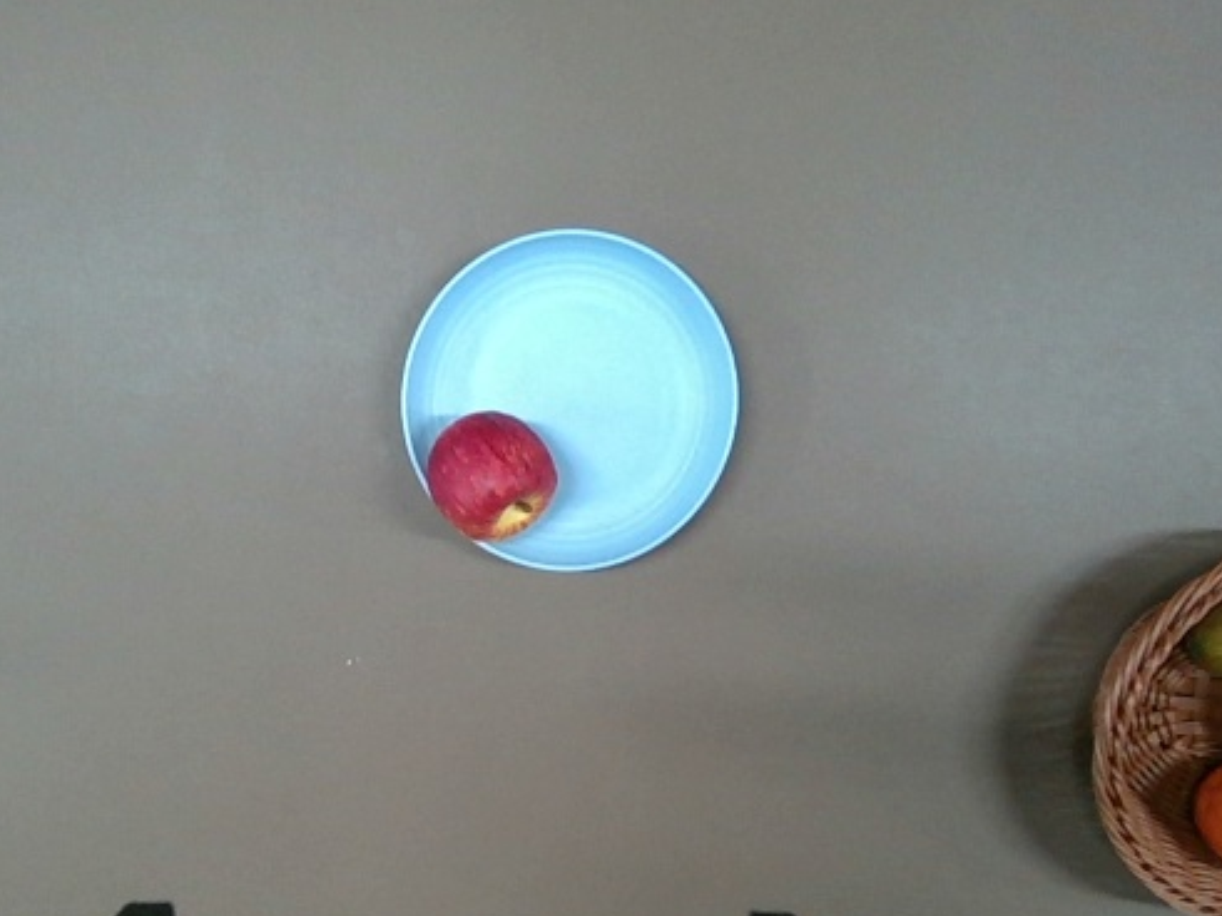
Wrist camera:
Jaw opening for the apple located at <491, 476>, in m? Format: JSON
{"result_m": 0.071}

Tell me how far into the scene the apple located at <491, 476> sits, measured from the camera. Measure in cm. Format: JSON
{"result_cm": 53.6}

